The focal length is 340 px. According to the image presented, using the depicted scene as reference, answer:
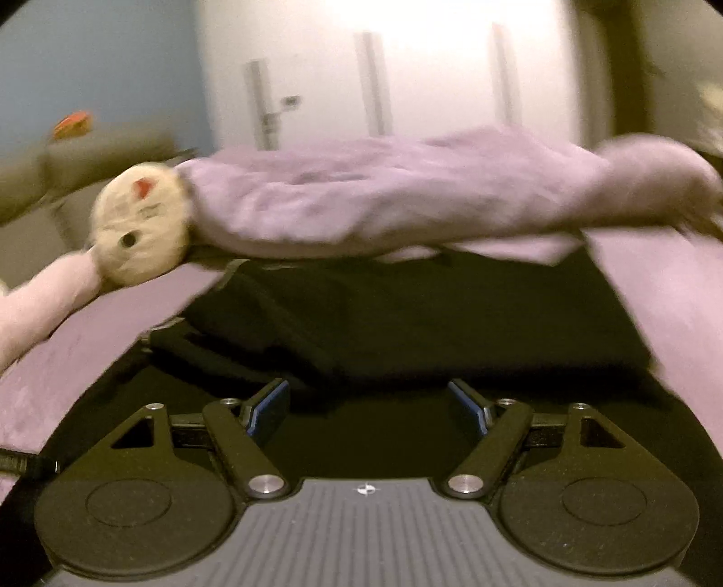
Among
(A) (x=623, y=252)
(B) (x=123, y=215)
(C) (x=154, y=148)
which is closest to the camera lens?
(A) (x=623, y=252)

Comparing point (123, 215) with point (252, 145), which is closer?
point (123, 215)

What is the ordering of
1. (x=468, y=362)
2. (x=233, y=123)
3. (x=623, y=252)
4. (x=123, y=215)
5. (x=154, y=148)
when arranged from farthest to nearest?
(x=233, y=123)
(x=154, y=148)
(x=123, y=215)
(x=623, y=252)
(x=468, y=362)

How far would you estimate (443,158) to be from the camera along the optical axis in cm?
100.9

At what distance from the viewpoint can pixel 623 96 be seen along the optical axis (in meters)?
2.128

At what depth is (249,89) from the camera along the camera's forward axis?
197.8 cm

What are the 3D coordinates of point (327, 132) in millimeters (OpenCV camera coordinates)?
(-225, -1060, 2035)

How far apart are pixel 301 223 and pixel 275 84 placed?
6.395ft

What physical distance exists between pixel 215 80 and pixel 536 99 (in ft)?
7.248

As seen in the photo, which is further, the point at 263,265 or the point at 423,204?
the point at 263,265

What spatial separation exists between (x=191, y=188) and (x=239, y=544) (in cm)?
75.4

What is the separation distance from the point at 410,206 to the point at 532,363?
14.24 inches

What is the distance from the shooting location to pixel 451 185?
0.516 metres

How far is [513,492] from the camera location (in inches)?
1.95

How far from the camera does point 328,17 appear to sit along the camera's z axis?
161.9 cm

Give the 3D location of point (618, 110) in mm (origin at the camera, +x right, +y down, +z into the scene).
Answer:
(2641, -1935, 2355)

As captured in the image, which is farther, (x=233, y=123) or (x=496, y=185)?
(x=233, y=123)

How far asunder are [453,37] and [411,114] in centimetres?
58.8

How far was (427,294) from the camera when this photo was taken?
370 mm

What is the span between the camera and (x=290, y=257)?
57.8cm

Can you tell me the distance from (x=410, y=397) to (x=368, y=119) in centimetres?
206.8

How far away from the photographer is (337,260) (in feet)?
1.703

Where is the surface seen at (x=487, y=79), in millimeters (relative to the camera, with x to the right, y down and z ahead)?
(738, -1285, 1619)
